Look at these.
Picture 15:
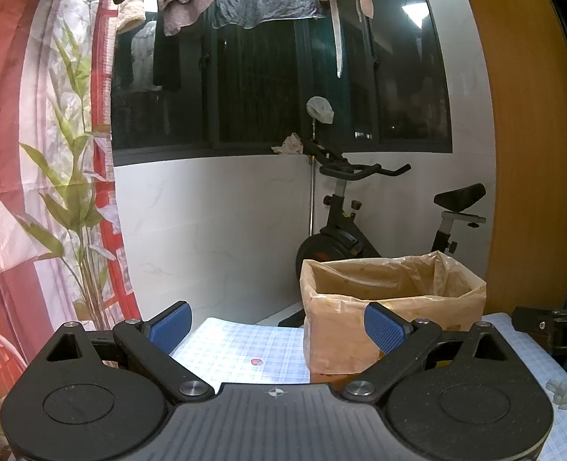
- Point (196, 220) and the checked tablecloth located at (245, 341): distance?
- 0.77 m
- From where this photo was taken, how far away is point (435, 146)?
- 1.27 m
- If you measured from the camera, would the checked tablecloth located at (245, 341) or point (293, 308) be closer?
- the checked tablecloth located at (245, 341)
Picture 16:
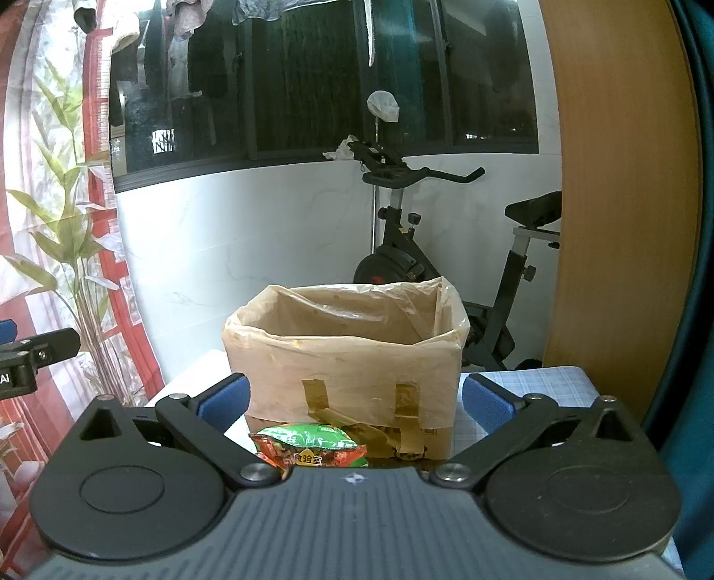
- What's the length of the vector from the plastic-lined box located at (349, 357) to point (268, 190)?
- 1.22 m
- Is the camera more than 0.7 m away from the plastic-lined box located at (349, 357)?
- no
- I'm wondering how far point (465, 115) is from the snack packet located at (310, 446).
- 1.52 m
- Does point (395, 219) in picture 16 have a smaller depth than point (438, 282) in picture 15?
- no
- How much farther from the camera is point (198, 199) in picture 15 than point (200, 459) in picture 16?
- 1.23 m
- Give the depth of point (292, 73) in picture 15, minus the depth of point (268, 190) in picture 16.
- 0.41 m
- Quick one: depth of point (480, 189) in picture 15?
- 0.88 m
